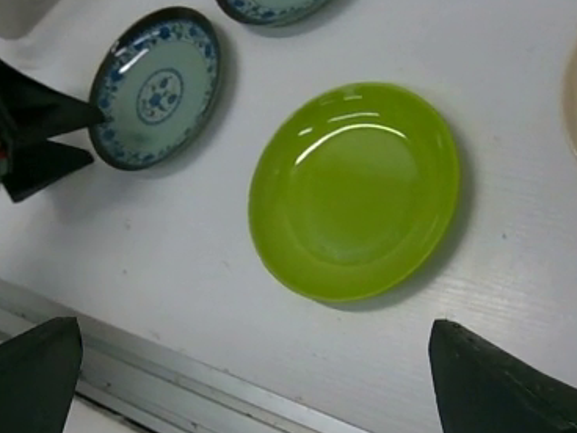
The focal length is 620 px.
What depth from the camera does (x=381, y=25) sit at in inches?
17.74

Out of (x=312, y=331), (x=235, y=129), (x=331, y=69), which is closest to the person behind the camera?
(x=312, y=331)

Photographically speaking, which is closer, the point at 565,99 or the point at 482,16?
the point at 565,99

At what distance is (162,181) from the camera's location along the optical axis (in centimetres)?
52.0

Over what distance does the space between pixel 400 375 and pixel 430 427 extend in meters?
0.035

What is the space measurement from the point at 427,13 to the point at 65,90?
37.2 cm

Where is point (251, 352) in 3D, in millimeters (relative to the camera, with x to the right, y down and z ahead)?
(-26, 96, 431)

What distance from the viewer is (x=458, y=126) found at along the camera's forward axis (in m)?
0.400

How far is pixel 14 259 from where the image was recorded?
1.951 ft

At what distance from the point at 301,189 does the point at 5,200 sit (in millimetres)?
352

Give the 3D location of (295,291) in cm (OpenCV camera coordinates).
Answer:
(0.4, 5.0, 40.7)

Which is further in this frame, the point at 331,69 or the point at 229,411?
the point at 331,69

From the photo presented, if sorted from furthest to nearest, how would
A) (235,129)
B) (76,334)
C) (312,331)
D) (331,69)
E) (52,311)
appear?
(52,311) → (235,129) → (331,69) → (312,331) → (76,334)

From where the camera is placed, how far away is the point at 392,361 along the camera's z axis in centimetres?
37.9

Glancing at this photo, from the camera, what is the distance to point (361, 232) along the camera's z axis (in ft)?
1.343

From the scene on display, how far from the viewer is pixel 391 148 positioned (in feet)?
1.360

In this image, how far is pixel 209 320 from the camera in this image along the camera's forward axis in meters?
0.458

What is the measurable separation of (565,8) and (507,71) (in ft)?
0.162

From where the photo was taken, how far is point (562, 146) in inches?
14.34

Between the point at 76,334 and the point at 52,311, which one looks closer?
the point at 76,334

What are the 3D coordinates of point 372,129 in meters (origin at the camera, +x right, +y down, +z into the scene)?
(0.057, -0.059, 0.426)

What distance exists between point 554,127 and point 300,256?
0.178 m

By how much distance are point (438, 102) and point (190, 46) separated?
23.7 centimetres
